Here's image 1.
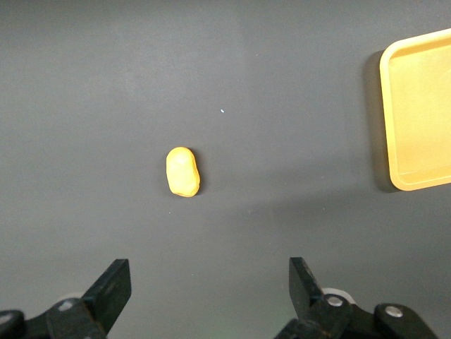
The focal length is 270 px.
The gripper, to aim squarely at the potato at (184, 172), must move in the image up.
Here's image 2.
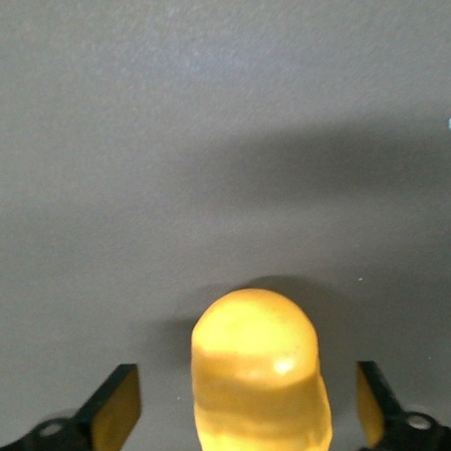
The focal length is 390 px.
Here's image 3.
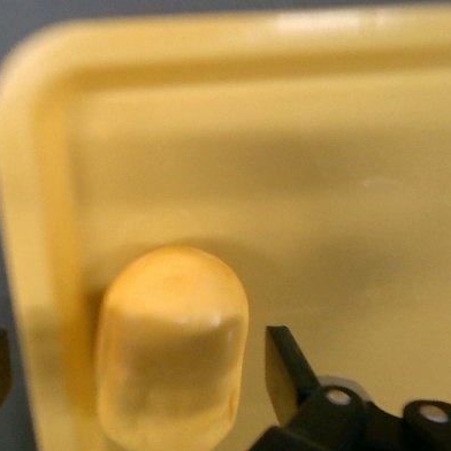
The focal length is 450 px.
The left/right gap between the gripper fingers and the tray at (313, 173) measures 3 in to the right.
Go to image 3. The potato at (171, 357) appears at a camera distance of 7 in.
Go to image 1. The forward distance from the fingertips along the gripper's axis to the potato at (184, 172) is 13 in.
